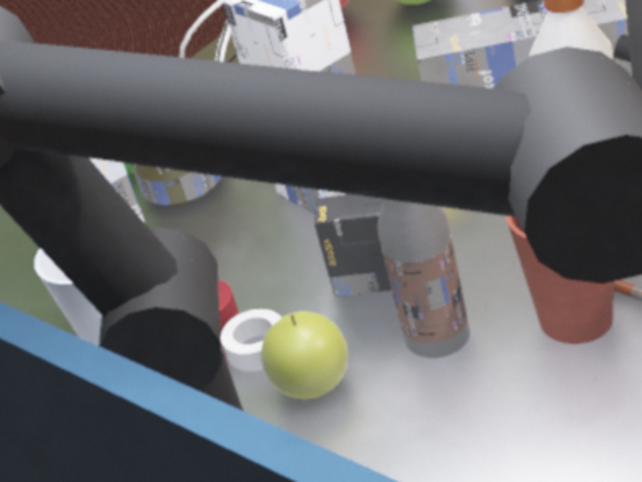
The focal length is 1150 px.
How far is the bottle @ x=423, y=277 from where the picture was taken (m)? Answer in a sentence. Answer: The photo places the bottle @ x=423, y=277 at a depth of 0.819 m.
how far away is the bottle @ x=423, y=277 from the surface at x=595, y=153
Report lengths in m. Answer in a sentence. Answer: The distance of the surface at x=595, y=153 from the bottle @ x=423, y=277 is about 0.378 m.
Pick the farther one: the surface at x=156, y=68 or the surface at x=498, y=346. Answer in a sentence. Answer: Of the pair the surface at x=156, y=68 and the surface at x=498, y=346, the one farther out is the surface at x=498, y=346.
